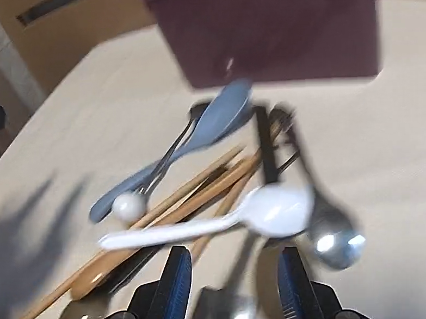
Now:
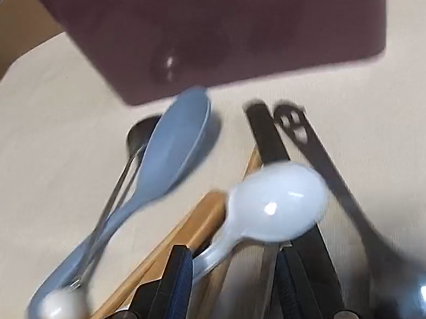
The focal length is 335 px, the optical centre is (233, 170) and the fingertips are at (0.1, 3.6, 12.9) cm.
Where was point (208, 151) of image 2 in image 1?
[244, 123]
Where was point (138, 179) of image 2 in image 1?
[194, 134]
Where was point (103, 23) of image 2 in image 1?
[185, 31]
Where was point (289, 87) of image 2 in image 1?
[302, 91]
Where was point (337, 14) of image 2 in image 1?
[340, 46]
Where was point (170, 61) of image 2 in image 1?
[229, 65]
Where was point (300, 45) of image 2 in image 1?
[314, 64]
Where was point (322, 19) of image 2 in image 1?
[330, 48]
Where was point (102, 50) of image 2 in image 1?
[181, 49]
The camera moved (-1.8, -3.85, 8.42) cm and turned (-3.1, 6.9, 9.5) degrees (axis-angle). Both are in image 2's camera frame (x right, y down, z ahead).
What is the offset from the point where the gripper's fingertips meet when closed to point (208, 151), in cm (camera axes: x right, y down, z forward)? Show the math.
Same point in image 1: (244, 123)
Lens distortion: small
Without the rotation = (244, 123) rotated by (3.1, -6.9, -9.5) degrees = (194, 106)
Shift in y = 106 - 151 = -45 px
Pixels from centre = 106 - 170 = -64 px
Depth = (focal length * move down - pixels from centre * move ahead) / shift = (335 * (-3.85) - (-64) * 8.42) / (-45) = (-1289.75 - (-538.88)) / (-45) = -750.87 / (-45) = 16.7 cm
Right of the camera = (x - centre x) * depth / focal length = (208 - 233) * 16.7 / 335 = -1.2 cm
Down from the camera = (y - centre y) * depth / focal length = (151 - 170) * 16.7 / 335 = -0.9 cm
Offset = (right, down, depth) - fingertips = (-1.2, -0.9, 16.7) - (0.1, 3.6, 12.9) = (-1.3, -4.5, 3.8) cm
If I closed now, would that point be between the fingertips? no
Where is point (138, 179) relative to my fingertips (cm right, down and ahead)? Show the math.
Same point in image 1: (194, 134)
Lens distortion: small
Without the rotation = (194, 134) rotated by (3.1, -6.9, -9.5) degrees = (145, 125)
Shift in y = 125 - 179 = -54 px
Pixels from centre = 125 - 170 = -45 px
Depth = (focal length * move down - pixels from centre * move ahead) / shift = (335 * (-3.85) - (-45) * 8.42) / (-54) = (-1289.75 - (-378.9)) / (-54) = -910.85 / (-54) = 16.9 cm
Right of the camera = (x - centre x) * depth / focal length = (138 - 233) * 16.9 / 335 = -4.8 cm
Down from the camera = (y - centre y) * depth / focal length = (179 - 170) * 16.9 / 335 = 0.5 cm
Offset = (right, down, depth) - fingertips = (-4.8, 0.5, 16.9) - (0.1, 3.6, 12.9) = (-4.9, -3.1, 4.0) cm
If I closed now, would that point be between the fingertips? no
